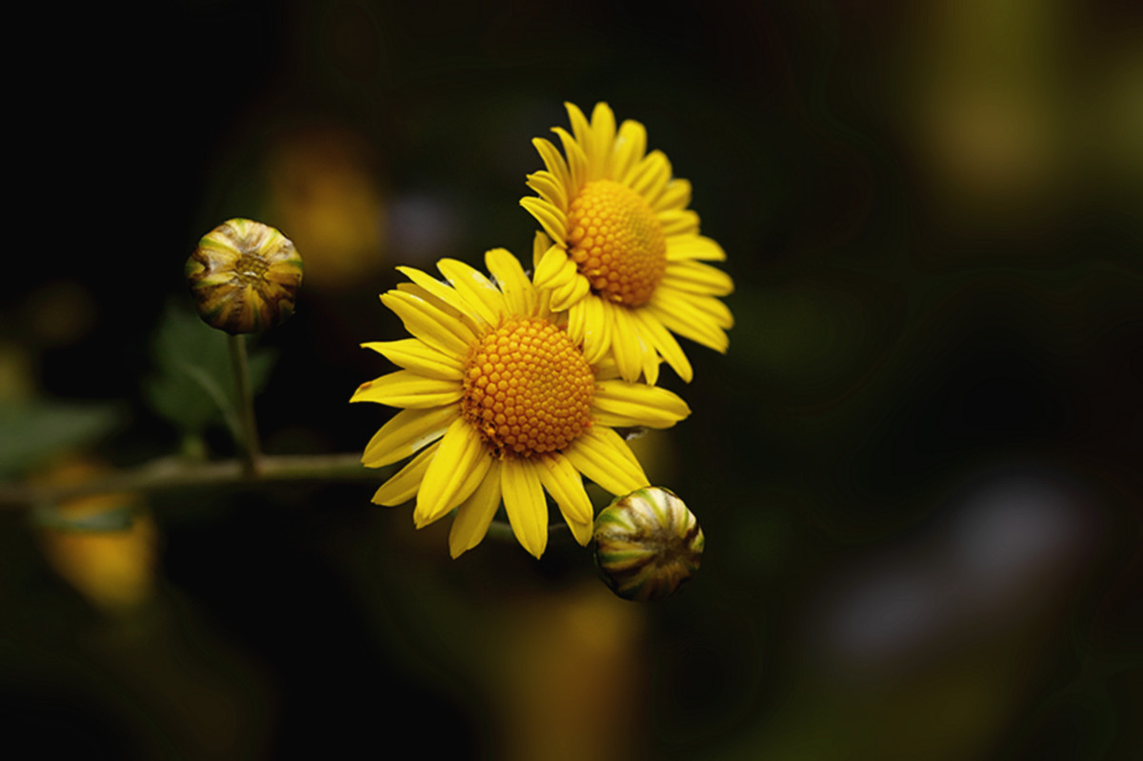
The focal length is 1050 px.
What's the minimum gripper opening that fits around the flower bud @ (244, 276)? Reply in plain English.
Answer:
10 mm
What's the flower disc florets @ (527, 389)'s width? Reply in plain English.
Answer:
Best guess: 13 mm.
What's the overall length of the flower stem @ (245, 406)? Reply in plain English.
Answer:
It comes to about 14 mm.
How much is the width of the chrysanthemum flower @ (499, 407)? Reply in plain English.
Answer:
roughly 29 mm
